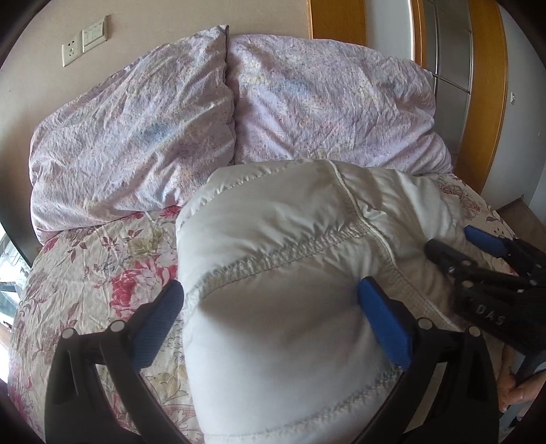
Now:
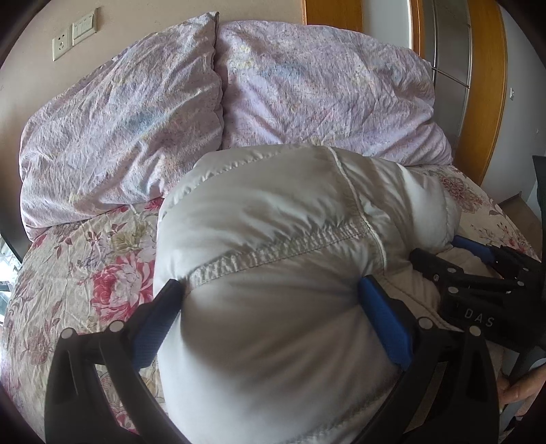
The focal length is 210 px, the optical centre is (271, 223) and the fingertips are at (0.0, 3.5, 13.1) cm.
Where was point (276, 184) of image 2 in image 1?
[283, 196]
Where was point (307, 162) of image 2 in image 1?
[311, 175]
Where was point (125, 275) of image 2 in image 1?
[144, 279]
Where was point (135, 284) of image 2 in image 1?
[156, 287]
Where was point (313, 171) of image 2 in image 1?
[316, 184]
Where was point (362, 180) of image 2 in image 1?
[361, 188]
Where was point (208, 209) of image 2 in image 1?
[224, 219]
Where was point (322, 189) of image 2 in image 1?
[324, 199]
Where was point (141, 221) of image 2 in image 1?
[157, 228]
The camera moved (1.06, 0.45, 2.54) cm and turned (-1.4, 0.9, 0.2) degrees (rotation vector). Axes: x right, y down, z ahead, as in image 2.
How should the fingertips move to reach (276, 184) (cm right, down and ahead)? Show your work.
Same point in image 1: (283, 196)
Lens distortion: small
Without the rotation = (283, 196) rotated by (1.4, -0.9, -0.2) degrees = (280, 191)
Parallax in y = 191 − 184 = 7 px, too small to triangulate
Depth by eye ≈ 12.2 cm
Right of the camera = (x − centre x) × depth ÷ focal length = (276 − 271) × 12.2 ÷ 210 = 0.3 cm
Down from the camera = (y − centre y) × depth ÷ focal length = (184 − 223) × 12.2 ÷ 210 = -2.3 cm
Offset = (right, down, depth) − fingertips = (0.3, -2.3, 12.2) − (0.0, 3.5, 13.1) = (0.3, -5.8, -0.9) cm
Is that point where the fingertips would close? no
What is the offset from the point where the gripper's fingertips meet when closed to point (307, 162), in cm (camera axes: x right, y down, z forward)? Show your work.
Same point in image 1: (311, 175)
Lens distortion: small
Without the rotation = (311, 175) rotated by (1.4, -0.9, -0.2) degrees = (308, 170)
Parallax in y = 170 − 162 = 8 px, too small to triangulate
Depth by eye ≈ 13.4 cm
Right of the camera = (x − centre x) × depth ÷ focal length = (307 − 271) × 13.4 ÷ 210 = 2.3 cm
Down from the camera = (y − centre y) × depth ÷ focal length = (162 − 223) × 13.4 ÷ 210 = -3.9 cm
Offset = (right, down, depth) − fingertips = (2.3, -3.9, 13.4) − (0.0, 3.5, 13.1) = (2.3, -7.4, 0.3) cm
Is that point where the fingertips would close? no
